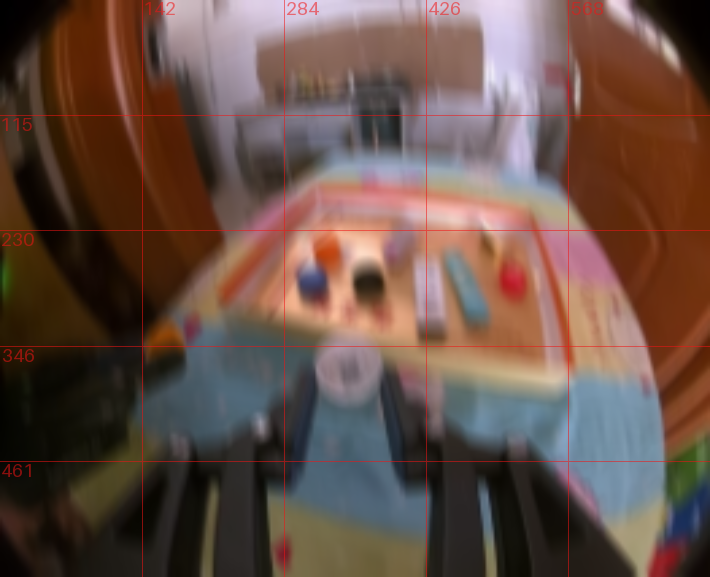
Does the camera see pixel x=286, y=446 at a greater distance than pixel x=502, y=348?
no
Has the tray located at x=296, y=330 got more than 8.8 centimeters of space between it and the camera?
yes
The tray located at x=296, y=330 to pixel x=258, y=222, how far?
The straight-line distance between the tray located at x=296, y=330 and pixel x=258, y=222 is 24.6 centimeters.
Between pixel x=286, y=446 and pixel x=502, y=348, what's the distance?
A string stretched from pixel x=286, y=446 to pixel x=502, y=348 would measure 18.9 centimeters.
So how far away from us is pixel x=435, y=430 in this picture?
Pixel x=435, y=430 lies at roughly 7.3 centimeters from the camera.
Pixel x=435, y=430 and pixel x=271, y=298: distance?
Going straight from pixel x=435, y=430 to pixel x=271, y=298 covers 21.8 centimeters.
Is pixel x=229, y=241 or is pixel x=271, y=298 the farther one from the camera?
Of pixel x=229, y=241 and pixel x=271, y=298, the one sitting further away is pixel x=229, y=241.
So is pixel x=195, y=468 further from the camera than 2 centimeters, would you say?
yes
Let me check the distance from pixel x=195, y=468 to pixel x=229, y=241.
A string stretched from pixel x=195, y=468 to pixel x=229, y=241 would measure 179.7 centimeters.
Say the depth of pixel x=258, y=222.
From the lens, pixel x=258, y=222 is about 38.2 centimeters away.
